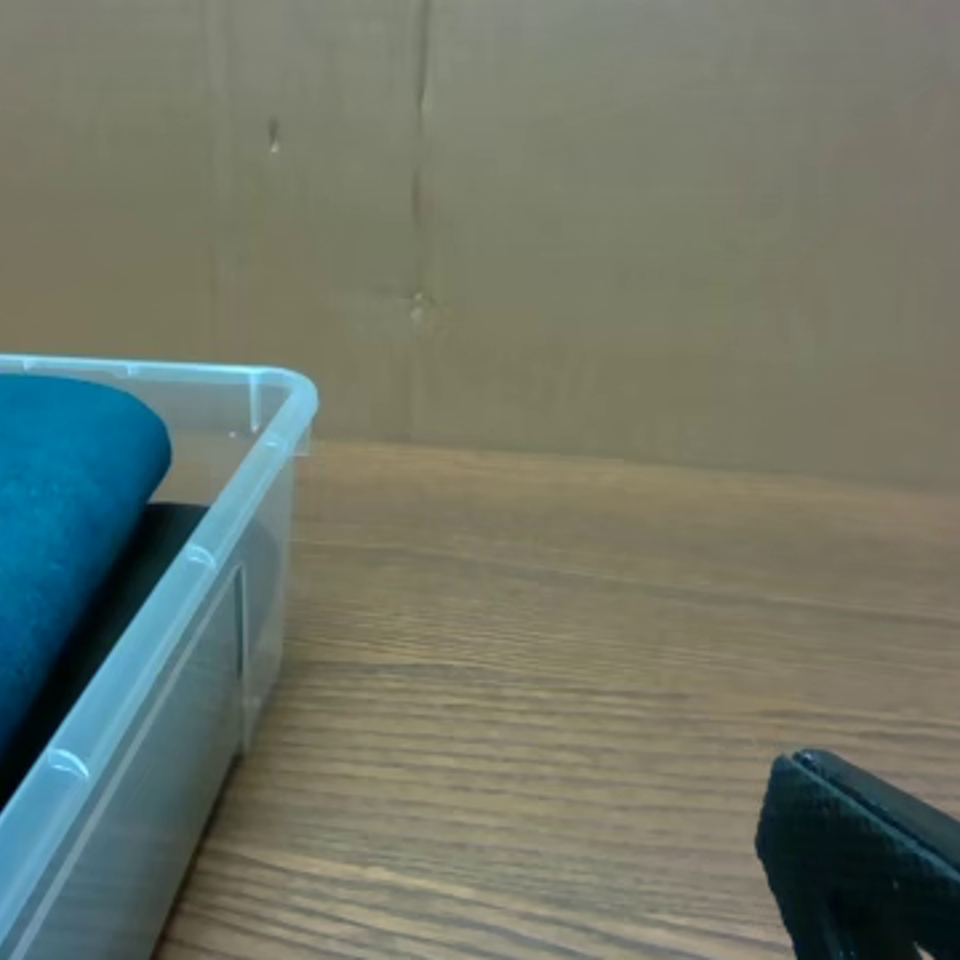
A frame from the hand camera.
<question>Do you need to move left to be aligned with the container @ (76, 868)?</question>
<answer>Yep</answer>
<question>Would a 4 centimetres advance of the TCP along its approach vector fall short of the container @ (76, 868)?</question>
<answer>Yep</answer>
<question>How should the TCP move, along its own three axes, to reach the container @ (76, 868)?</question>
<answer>5.8 centimetres to the left, 7.4 centimetres down and 5.4 centimetres forward</answer>
